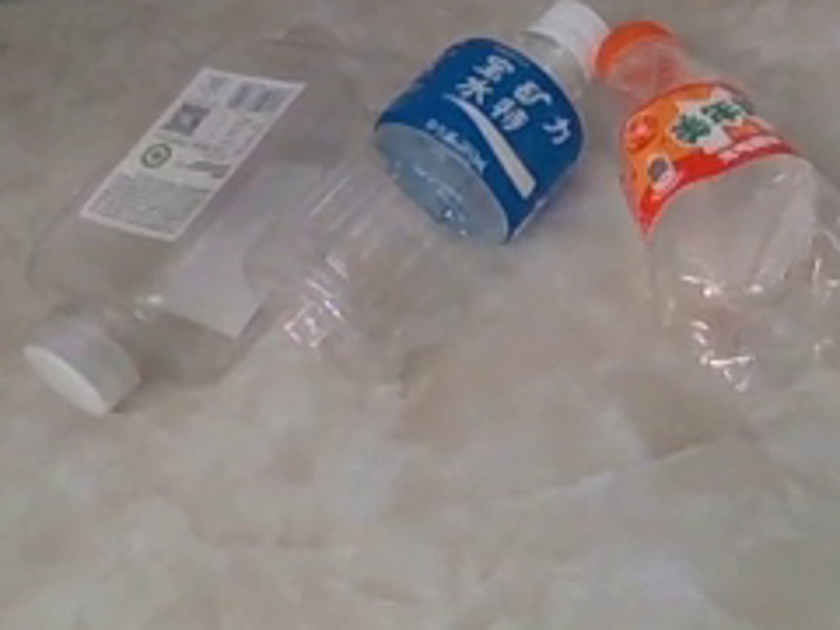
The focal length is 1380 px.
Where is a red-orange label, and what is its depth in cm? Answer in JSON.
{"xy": [698, 127], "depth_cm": 42.1}
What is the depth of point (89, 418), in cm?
52.7
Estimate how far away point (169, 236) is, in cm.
50.2
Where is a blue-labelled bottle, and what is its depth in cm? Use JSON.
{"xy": [477, 141], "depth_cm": 46.7}
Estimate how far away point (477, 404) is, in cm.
45.5
